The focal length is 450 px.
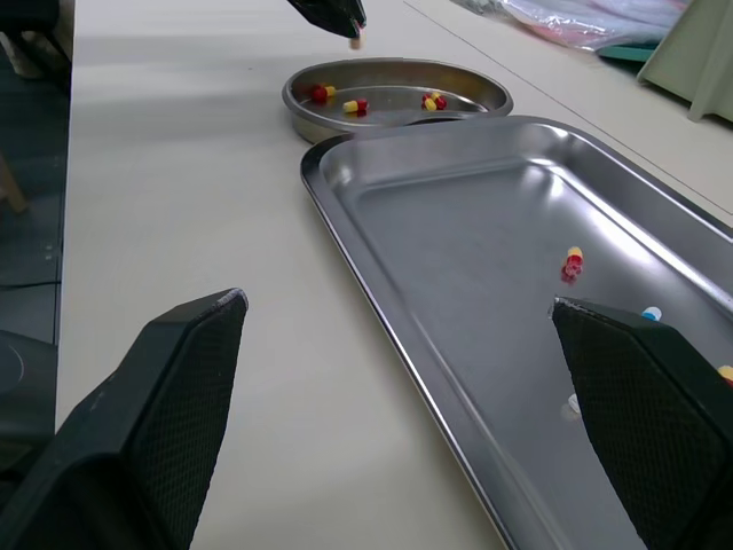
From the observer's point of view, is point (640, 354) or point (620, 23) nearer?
point (640, 354)

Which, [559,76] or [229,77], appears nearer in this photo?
[229,77]

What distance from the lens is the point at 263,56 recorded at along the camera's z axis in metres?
0.41

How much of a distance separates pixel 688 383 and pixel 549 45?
601 mm

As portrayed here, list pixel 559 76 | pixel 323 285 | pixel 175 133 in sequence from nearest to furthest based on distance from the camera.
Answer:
pixel 323 285 → pixel 175 133 → pixel 559 76

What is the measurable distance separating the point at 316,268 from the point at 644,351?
0.540ft

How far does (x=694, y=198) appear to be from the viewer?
0.31 m

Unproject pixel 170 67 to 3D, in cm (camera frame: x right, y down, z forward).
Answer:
(-16.9, -18.5, 38.4)

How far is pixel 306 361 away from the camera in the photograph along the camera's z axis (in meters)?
0.18

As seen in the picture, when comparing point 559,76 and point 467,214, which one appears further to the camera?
point 559,76

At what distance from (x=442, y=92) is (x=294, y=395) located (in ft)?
1.04

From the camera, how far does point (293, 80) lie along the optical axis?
1.123 feet

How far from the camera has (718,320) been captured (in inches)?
8.83

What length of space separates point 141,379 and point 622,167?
309 millimetres

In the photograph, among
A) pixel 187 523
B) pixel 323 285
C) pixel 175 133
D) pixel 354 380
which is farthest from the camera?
pixel 175 133

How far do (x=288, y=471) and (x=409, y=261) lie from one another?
0.12 m

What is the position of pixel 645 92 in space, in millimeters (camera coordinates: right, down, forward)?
(296, -197, 459)

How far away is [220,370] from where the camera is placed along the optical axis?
0.08 m

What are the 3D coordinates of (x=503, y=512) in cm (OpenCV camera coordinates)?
(3.9, 6.6, 12.5)

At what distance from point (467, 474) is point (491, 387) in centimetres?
5.1

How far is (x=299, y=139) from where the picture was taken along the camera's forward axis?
1.018 ft

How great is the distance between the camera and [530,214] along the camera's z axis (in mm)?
273

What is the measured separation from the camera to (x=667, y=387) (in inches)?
2.52
